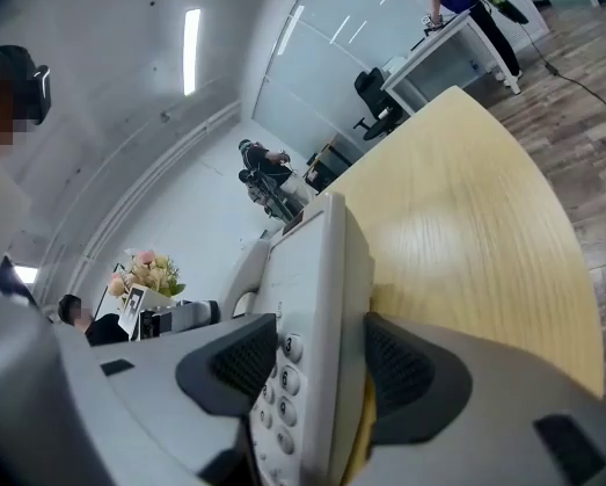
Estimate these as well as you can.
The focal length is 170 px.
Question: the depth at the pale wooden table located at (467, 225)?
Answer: It's 10.2cm away.

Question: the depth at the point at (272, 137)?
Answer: It's 365.8cm away.

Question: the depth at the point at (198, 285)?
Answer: It's 283.7cm away.

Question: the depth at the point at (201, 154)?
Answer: It's 307.1cm away.

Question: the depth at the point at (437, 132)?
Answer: It's 18.0cm away.

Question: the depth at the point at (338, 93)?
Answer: It's 217.2cm away.

